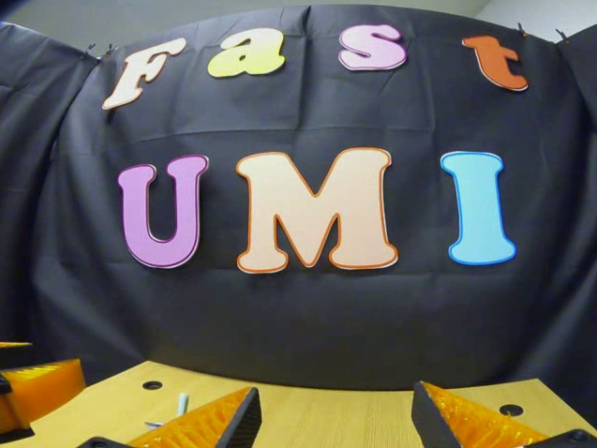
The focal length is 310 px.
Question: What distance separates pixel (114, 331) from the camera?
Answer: Around 74.6 cm

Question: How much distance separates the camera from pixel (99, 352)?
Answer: Around 73.8 cm

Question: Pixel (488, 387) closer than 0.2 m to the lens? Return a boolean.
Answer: False

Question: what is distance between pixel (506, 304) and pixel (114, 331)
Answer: Around 109.1 cm

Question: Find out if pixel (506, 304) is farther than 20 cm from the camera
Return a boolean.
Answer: True

